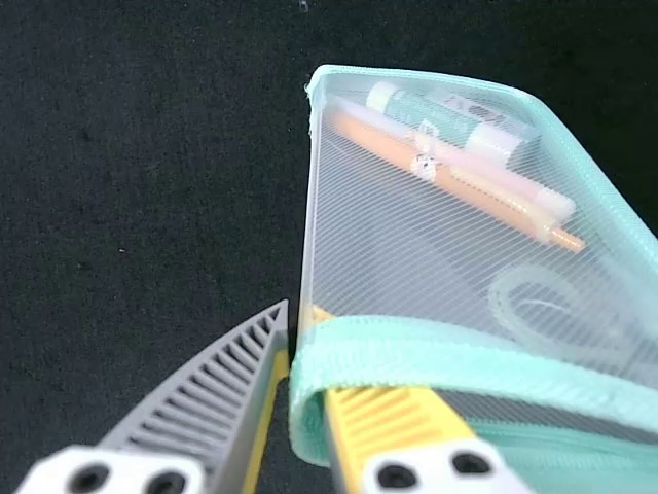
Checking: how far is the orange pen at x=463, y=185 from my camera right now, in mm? 220 mm
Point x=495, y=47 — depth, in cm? 26.6 cm
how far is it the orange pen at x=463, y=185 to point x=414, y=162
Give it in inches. 1.0 in
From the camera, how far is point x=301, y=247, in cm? 26.6 cm
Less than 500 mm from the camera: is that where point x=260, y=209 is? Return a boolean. true
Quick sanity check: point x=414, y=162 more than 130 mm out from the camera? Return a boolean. true
